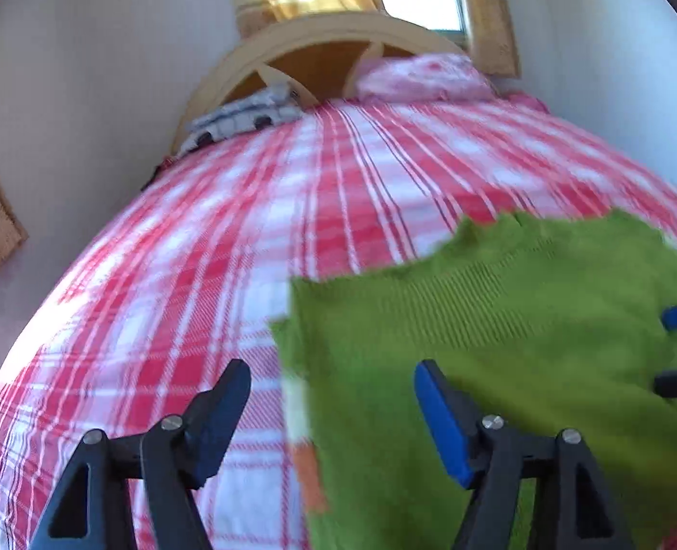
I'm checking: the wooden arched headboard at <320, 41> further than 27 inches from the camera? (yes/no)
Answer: yes
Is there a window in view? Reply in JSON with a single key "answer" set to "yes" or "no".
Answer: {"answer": "yes"}
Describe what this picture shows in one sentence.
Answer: A green knitted garment lies on a bed with a red-and-white plaid cover, with black gripper fingers in the foreground and an arched headboard at the far end.
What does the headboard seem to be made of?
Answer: Wood
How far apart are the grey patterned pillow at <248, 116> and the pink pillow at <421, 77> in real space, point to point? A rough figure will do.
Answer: ~29 inches
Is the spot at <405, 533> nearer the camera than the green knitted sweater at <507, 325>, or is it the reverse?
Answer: the spot at <405, 533>
